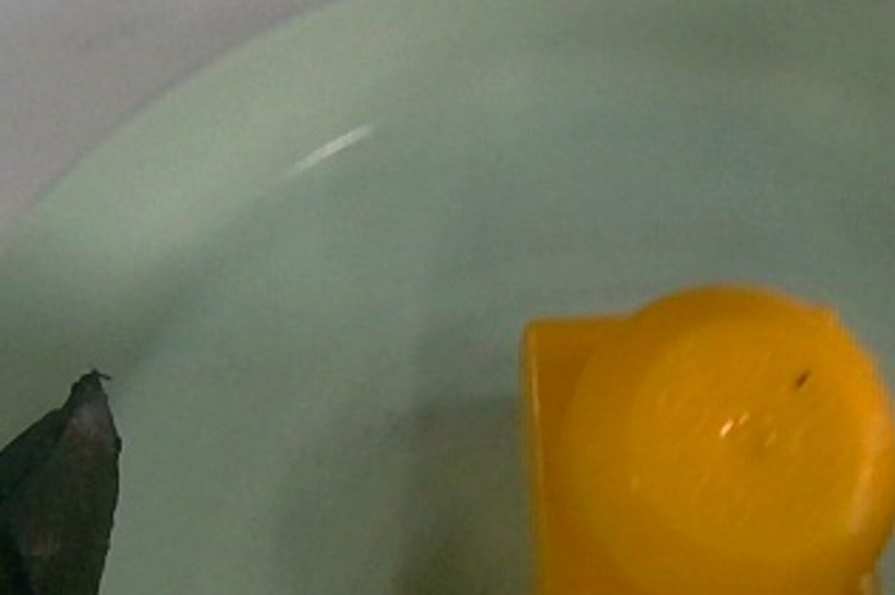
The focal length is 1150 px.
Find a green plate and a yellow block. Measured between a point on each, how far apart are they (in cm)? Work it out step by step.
Green plate: pixel (256, 313), depth ≈ 14.2 cm
Yellow block: pixel (720, 568), depth ≈ 8.7 cm
Difference in the image plane ≈ 4.8 cm
Depth difference = 14.2 - 8.7 = 5.5 cm
Total distance = sqrt(difference in the image plane^2 + depth difference^2) = sqrt(4.8^2 + 5.5^2) = 7.3 cm
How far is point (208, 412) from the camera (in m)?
0.138
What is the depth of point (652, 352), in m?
0.090
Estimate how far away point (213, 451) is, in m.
0.136
